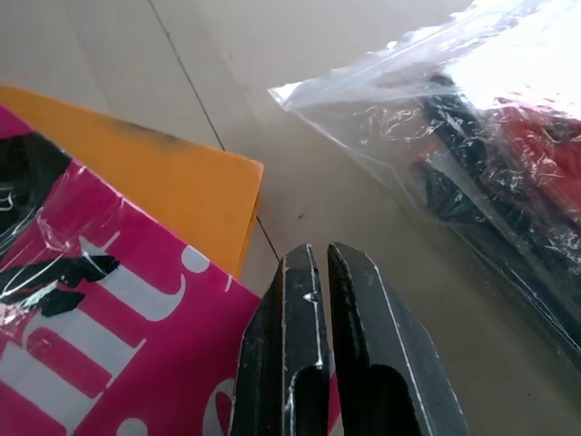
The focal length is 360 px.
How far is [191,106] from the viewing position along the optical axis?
0.150 metres

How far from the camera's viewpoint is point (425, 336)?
0.213 feet

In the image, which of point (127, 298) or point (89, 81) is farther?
point (89, 81)

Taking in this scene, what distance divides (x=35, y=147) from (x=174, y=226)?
0.041 metres

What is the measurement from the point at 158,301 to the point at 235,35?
0.130 meters

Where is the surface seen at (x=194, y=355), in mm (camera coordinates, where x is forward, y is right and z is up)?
(86, -22, -33)

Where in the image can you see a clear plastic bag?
(472,136)

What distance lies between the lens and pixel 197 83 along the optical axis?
0.153 meters

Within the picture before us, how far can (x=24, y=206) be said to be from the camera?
8.8 cm

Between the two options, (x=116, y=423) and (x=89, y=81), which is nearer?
(x=116, y=423)

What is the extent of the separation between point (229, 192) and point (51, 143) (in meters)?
0.049

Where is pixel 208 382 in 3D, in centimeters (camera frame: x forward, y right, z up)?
(8.5, -1.9, -3.9)

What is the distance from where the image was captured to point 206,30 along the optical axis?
0.164 m

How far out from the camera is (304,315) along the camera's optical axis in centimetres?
6.6

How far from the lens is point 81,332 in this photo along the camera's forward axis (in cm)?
8.4

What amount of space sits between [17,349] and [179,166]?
6.2 centimetres

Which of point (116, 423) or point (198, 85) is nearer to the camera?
point (116, 423)

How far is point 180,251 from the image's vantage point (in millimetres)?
92
